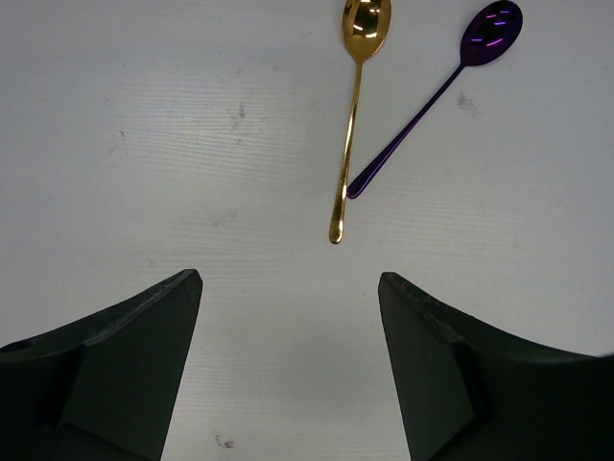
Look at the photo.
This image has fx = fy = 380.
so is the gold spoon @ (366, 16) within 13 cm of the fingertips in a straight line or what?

No

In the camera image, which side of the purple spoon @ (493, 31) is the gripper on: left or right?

left

